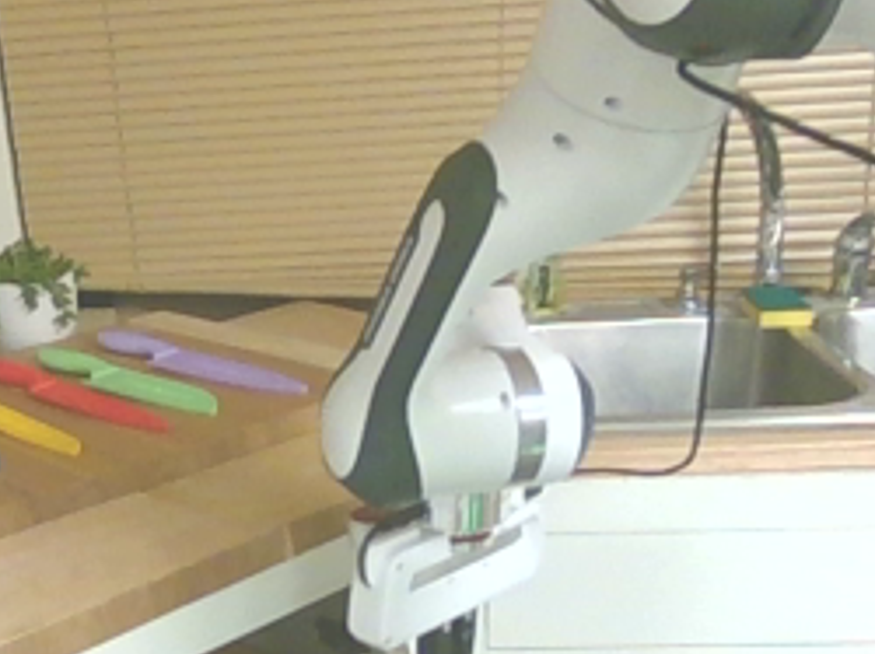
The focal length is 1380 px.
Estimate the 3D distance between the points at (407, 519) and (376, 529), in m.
0.032
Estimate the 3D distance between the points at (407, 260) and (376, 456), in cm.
12.5
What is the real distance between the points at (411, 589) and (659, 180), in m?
0.371
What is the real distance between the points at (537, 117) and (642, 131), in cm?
5.8
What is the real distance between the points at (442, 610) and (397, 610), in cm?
5.4
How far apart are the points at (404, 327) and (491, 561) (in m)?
0.305
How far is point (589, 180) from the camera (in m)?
0.733
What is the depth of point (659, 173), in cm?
73.1
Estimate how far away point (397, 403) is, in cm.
84.5
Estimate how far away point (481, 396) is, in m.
0.879
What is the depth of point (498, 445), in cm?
88.3
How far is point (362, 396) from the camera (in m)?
0.865
